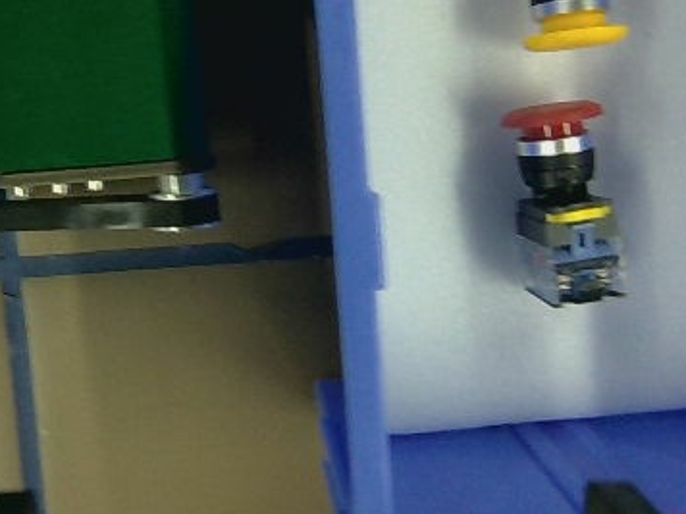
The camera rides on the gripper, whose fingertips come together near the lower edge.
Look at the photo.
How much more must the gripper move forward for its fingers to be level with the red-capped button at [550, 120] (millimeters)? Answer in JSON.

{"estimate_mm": 202}

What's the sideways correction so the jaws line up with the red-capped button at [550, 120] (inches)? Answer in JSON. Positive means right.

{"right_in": 4.4}

